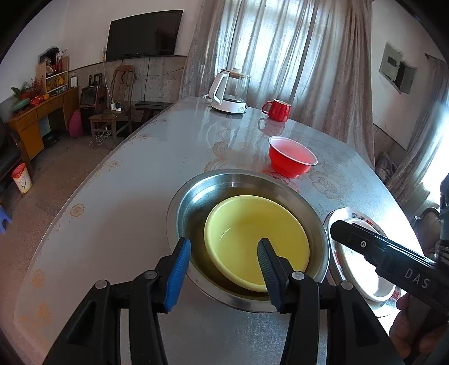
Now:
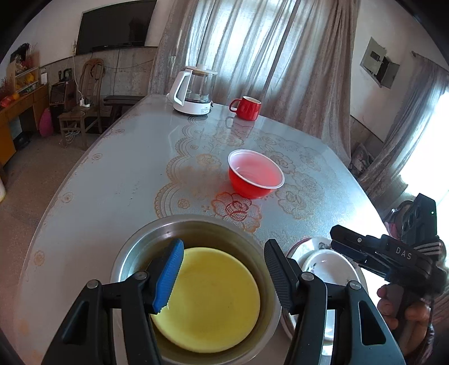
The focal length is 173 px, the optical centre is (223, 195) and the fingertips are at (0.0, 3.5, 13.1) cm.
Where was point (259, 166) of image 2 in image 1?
[295, 148]
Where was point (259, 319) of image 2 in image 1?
[310, 264]
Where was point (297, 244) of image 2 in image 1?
[334, 211]
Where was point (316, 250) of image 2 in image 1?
[349, 218]
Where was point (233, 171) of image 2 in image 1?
[274, 148]
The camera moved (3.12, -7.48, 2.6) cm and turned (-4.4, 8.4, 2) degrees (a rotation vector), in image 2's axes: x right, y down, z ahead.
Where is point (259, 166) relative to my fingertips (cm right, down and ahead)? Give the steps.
Match in image 1: (295, 148)
Lens distortion: too large to triangulate
Estimated depth ≈ 35.3 cm
Right of the camera ≈ 7.6 cm
Down from the camera ≈ -6.2 cm
Offset = (right, down, depth) − fingertips = (7.6, -6.2, 35.3) − (0.0, 3.5, 13.1) = (7.6, -9.7, 22.2) cm
Between the fingers? no
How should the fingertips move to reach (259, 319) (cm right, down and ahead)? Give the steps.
Match in image 1: (310, 264)
Lens distortion: too large to triangulate
Estimated depth ≈ 14.5 cm
Right of the camera ≈ 3.8 cm
Down from the camera ≈ 13.1 cm
Offset = (right, down, depth) − fingertips = (3.8, 13.1, 14.5) − (0.0, 3.5, 13.1) = (3.8, 9.6, 1.4) cm
Between the fingers? no
